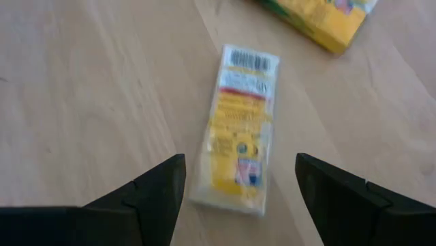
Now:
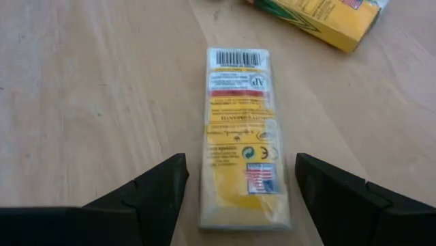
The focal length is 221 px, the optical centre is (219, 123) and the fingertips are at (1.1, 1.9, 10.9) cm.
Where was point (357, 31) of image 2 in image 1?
[347, 36]
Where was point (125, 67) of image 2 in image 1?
[132, 62]
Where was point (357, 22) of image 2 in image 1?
[347, 27]
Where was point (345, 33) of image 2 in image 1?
[336, 37]
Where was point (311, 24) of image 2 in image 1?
[307, 26]
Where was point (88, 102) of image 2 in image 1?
[98, 97]
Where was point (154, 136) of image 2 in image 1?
[166, 130]
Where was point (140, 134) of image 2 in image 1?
[153, 129]
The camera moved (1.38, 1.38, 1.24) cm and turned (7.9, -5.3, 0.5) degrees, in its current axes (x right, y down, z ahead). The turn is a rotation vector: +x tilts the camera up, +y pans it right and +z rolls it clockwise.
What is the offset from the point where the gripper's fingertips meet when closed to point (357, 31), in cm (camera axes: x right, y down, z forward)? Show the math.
Match in image 1: (347, 36)
Lens distortion: small
With the camera's turn undone = (347, 36) rotated by (-7.9, 5.3, -0.5) degrees = (369, 64)
Shift in y = 64 − 31 = 33 px
Pixels from centre = 64 − 123 = -59 px
Depth = (focal length × move down − pixels from centre × move ahead) ÷ shift = (221 × 1.38 − (-59) × 1.24) ÷ 33 = (304.98 − (-73.16)) ÷ 33 = 378.14 ÷ 33 = 11.5 cm
Right of the camera = (x − centre x) × depth ÷ focal length = (357 − 219) × 11.5 ÷ 221 = 7.2 cm
Down from the camera = (y − centre y) × depth ÷ focal length = (31 − 123) × 11.5 ÷ 221 = -4.8 cm
From the fingertips = (right, down, depth) − fingertips = (7.2, -4.8, 11.5) − (1.1, 1.9, 10.9) = (6.1, -6.7, 0.6) cm
Would closing now pinch that exact spot? no
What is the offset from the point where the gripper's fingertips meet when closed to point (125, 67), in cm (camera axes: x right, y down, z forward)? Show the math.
Match in image 1: (132, 62)
Lens distortion: small
With the camera's turn undone = (132, 62) rotated by (-7.9, 5.3, -0.5) degrees = (156, 96)
Shift in x = 156 − 125 = 31 px
Pixels from centre = 156 − 219 = -63 px
Depth = (focal length × move right − pixels from centre × move ahead) ÷ shift = (221 × 1.38 − (-63) × 1.24) ÷ 31 = (304.98 − (-78.12)) ÷ 31 = 383.1 ÷ 31 = 12.4 cm
Right of the camera = (x − centre x) × depth ÷ focal length = (125 − 219) × 12.4 ÷ 221 = -5.3 cm
Down from the camera = (y − centre y) × depth ÷ focal length = (67 − 123) × 12.4 ÷ 221 = -3.1 cm
From the fingertips = (right, down, depth) − fingertips = (-5.3, -3.1, 12.4) − (1.1, 1.9, 10.9) = (-6.4, -5.0, 1.5) cm
Would closing now pinch that exact spot? no
